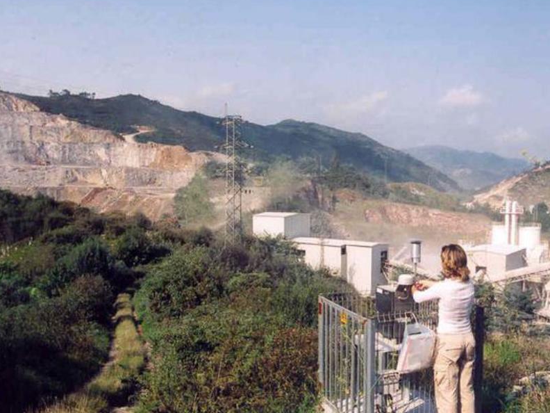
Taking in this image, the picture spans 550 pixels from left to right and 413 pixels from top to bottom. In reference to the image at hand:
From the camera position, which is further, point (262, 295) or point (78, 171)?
point (78, 171)

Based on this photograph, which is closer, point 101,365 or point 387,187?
point 101,365

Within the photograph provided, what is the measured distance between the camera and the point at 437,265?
87.2 feet

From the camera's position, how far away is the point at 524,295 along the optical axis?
61.0ft

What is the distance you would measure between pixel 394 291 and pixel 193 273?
10649 mm

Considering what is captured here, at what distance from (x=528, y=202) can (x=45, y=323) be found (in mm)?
53743

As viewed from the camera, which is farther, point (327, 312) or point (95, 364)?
point (95, 364)

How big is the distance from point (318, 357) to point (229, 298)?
7798 millimetres

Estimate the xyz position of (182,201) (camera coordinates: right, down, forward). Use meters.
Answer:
(-6.69, -0.37, 44.25)

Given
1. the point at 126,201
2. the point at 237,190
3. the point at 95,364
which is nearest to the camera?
the point at 95,364

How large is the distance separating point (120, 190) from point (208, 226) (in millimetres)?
14132

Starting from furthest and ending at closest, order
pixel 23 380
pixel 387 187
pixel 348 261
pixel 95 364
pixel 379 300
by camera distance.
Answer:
1. pixel 387 187
2. pixel 348 261
3. pixel 95 364
4. pixel 23 380
5. pixel 379 300

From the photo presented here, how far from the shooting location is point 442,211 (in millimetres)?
54415

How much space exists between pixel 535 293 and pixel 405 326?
2018 cm

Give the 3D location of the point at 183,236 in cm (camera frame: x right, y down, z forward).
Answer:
(-425, 138, 2850)

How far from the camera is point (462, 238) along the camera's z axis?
152ft

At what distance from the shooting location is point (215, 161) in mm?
56473

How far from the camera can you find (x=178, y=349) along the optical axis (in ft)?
23.7

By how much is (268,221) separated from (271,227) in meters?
0.45

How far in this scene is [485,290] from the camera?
10.0m

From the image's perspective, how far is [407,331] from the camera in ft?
14.0

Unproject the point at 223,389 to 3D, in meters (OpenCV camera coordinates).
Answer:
(-0.48, 1.73, 5.76)

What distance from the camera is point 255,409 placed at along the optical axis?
18.3 feet
